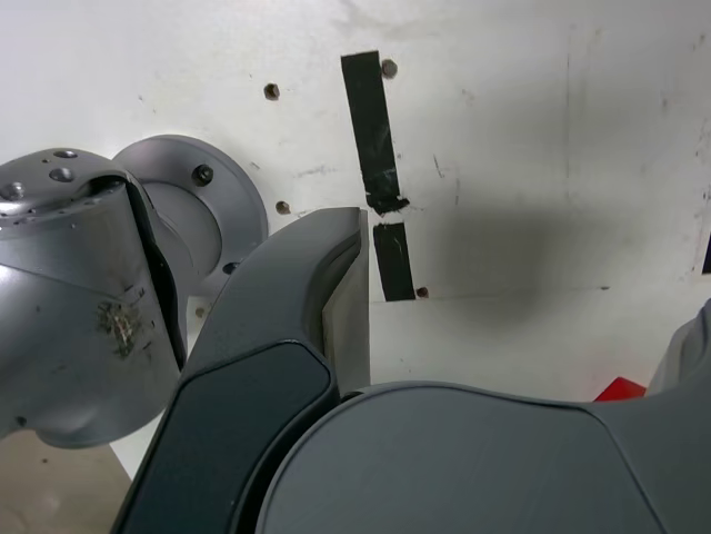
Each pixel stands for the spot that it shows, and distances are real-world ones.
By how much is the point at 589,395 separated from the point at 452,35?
9.95 inches

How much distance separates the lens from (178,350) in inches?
8.50

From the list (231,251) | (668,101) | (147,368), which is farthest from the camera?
(231,251)

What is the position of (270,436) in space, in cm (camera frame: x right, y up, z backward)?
(-1.2, -2.5, -6.3)

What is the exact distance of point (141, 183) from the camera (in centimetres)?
24.5

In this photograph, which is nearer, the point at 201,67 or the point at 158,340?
the point at 158,340

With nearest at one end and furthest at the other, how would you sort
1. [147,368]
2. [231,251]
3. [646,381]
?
[147,368], [231,251], [646,381]

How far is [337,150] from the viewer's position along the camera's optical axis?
243mm

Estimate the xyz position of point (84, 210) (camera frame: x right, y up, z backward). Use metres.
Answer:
(-0.094, 0.020, -0.152)

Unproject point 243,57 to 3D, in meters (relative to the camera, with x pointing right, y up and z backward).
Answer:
(-0.057, 0.110, -0.226)

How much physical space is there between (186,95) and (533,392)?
296 mm

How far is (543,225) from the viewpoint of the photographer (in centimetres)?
24.9

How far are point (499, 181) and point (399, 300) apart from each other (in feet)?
0.318

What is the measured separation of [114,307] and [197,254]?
77mm

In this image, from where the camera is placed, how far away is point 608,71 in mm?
208

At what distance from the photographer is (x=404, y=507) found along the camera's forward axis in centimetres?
5.2

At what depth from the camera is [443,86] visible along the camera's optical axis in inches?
8.69

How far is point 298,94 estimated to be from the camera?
0.760ft

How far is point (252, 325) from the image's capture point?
8.1cm

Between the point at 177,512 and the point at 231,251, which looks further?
the point at 231,251

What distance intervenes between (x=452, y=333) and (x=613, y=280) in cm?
10.2

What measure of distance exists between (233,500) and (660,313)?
0.965ft

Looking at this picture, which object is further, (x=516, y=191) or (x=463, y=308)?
(x=463, y=308)
